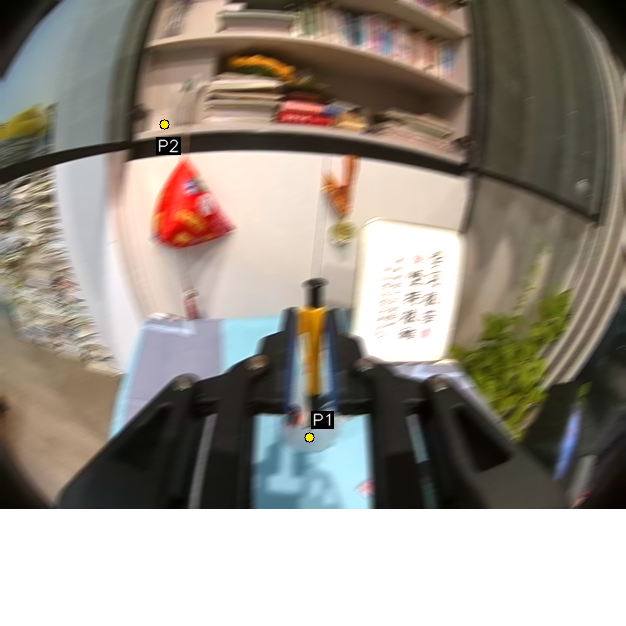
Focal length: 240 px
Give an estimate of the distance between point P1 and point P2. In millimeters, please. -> About 722mm apart.
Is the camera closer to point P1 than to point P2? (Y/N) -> Y
